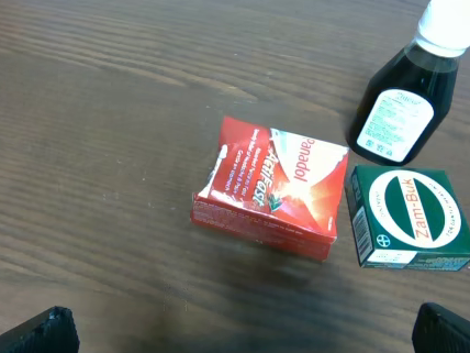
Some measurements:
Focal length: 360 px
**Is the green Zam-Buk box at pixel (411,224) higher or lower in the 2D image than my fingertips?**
higher

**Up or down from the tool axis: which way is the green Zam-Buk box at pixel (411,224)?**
down

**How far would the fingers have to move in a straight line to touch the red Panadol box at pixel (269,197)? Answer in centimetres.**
11.8

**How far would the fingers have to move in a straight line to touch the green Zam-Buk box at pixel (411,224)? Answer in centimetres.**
15.7

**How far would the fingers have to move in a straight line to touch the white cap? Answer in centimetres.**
19.6

